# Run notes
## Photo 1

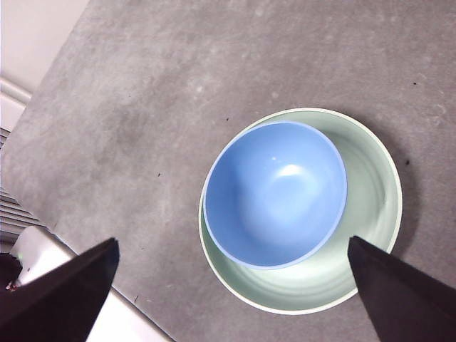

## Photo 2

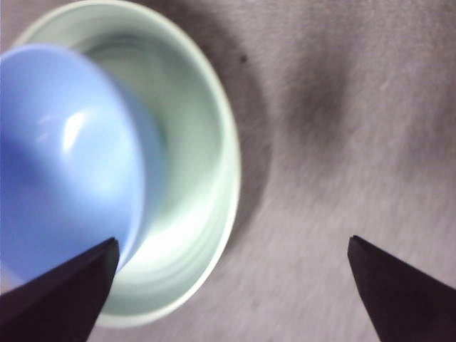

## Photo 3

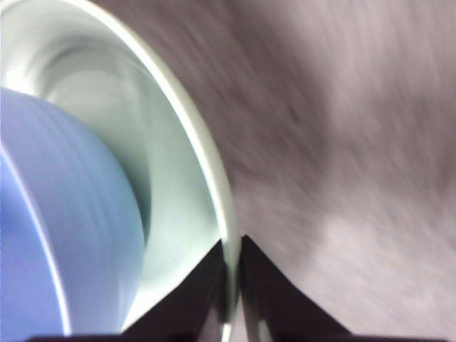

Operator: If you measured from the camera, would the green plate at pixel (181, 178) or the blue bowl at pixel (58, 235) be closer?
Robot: The blue bowl
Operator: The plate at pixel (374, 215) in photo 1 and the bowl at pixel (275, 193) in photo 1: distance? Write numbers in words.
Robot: Ten centimetres
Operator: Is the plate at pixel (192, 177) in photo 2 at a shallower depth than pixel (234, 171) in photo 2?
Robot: No
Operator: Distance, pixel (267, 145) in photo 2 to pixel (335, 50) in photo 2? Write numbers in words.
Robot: Six centimetres
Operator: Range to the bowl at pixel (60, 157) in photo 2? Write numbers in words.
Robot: Twenty-four centimetres
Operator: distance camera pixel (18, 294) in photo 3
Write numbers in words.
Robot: Seventeen centimetres
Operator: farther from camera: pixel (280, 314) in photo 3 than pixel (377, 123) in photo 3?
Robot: No
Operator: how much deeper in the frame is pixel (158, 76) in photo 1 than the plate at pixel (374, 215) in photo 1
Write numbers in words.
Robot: Twenty-four centimetres
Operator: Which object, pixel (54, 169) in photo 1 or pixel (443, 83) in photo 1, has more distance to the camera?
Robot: Pixel (54, 169) in photo 1
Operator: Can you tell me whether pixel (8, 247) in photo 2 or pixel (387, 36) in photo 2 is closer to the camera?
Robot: Pixel (387, 36) in photo 2
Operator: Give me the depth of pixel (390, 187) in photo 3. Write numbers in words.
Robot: Twelve centimetres
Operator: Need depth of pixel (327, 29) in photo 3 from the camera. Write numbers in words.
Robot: Twelve centimetres
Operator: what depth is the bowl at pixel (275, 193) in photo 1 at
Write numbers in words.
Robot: Thirty-four centimetres
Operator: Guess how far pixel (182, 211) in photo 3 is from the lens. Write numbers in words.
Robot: Fifteen centimetres
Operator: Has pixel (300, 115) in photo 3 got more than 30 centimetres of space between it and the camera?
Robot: No
